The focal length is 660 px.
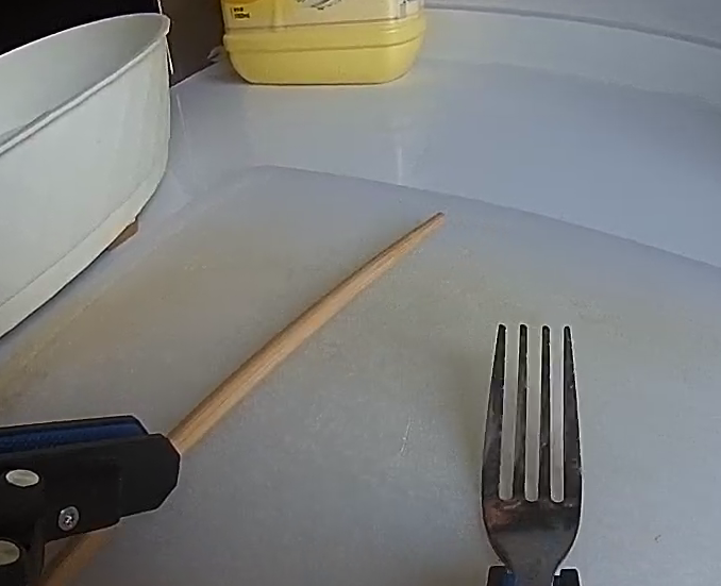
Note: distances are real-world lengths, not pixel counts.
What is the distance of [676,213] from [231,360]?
18.4 centimetres

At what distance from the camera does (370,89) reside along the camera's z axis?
40.4cm

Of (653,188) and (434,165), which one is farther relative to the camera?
(434,165)

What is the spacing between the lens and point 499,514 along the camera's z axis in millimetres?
134

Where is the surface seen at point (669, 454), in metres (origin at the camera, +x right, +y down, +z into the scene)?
(0.074, 0.038, 0.142)

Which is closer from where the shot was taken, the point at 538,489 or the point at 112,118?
the point at 538,489

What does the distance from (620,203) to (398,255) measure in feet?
0.337

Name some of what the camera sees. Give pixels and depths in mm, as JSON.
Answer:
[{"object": "metal fork", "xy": [533, 533], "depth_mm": 129}]

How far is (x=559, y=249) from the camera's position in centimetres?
21.6

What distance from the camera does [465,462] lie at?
0.150 metres

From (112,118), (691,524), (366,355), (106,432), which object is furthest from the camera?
(112,118)

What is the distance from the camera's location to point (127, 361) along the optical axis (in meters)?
0.204

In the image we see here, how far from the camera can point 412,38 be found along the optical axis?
396 millimetres

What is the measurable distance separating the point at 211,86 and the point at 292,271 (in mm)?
299

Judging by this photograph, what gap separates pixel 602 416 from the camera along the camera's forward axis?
155 mm

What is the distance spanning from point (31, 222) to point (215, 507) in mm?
146

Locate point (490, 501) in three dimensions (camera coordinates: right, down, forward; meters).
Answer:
(0.028, 0.046, 0.137)

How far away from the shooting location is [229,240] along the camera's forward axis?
0.831ft
